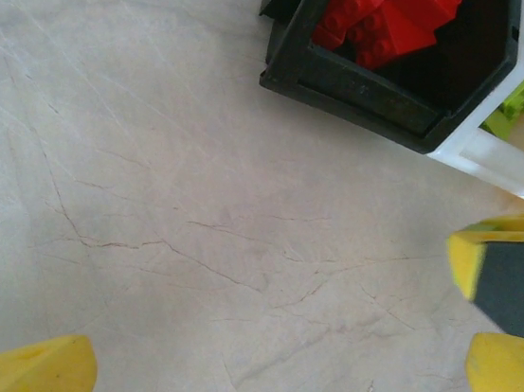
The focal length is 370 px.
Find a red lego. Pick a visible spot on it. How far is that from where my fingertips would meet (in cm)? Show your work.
Where the fingertips would meet: at (280, 354), depth ≈ 9.3 cm
Red lego: at (430, 4), depth ≈ 20.8 cm
Ahead = object depth - fingertip depth = 20.8 - 9.3 = 11.5 cm
Right of the fingertips ≈ 8.6 cm
Down from the fingertips ≈ -15.3 cm
Distance = √(ahead² + right² + down²) = √(11.5² + 8.6² + (-15.3)²) = 21.0 cm
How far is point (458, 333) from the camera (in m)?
0.281
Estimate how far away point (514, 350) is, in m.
0.078
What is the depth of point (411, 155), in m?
0.265
